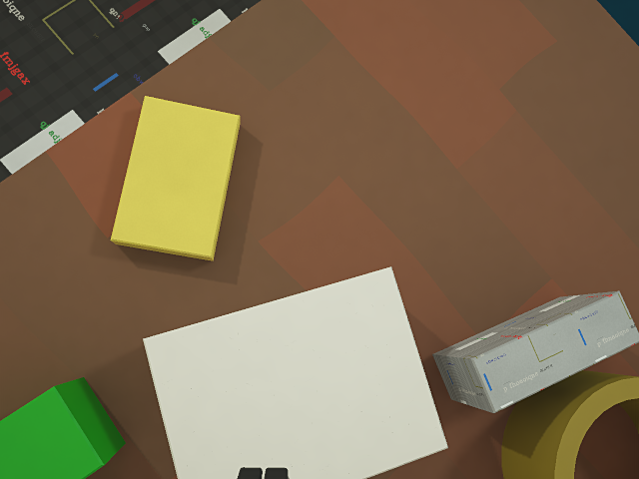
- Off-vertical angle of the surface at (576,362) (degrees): 90
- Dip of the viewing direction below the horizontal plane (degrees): 77
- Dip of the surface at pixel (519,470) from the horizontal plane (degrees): 90
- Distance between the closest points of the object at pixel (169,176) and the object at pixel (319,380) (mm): 30
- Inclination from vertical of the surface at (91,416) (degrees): 0
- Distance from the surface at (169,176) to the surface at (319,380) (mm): 126
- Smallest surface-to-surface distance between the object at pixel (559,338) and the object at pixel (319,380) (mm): 21
